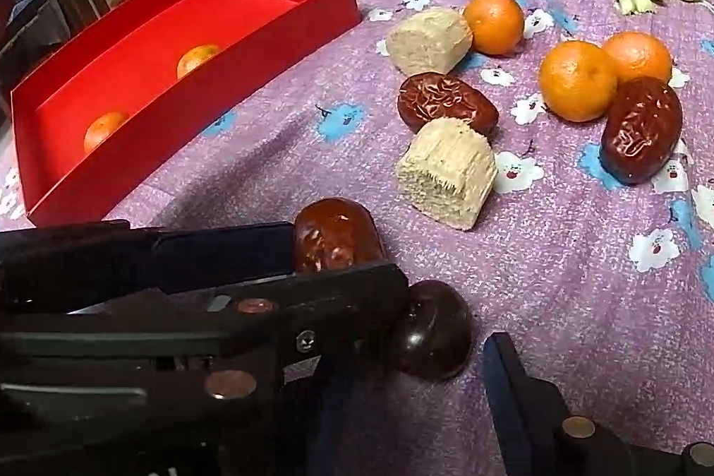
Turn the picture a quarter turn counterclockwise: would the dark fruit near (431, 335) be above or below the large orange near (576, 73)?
below
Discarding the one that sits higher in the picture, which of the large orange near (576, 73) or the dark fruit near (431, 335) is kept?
the dark fruit
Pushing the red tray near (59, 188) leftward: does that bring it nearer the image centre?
no
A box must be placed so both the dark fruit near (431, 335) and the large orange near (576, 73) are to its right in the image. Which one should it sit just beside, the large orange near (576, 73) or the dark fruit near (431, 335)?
the dark fruit
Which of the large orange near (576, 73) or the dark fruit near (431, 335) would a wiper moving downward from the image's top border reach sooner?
the large orange
